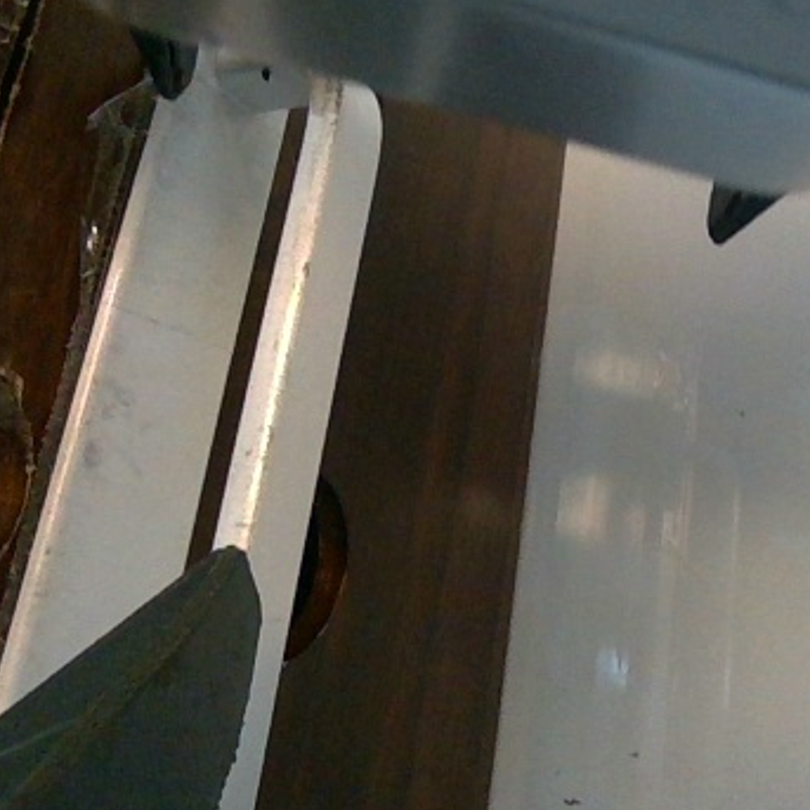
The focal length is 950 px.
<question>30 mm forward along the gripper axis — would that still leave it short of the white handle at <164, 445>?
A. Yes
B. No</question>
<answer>A</answer>
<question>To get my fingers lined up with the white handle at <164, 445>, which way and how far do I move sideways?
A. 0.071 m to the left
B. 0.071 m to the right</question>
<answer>A</answer>
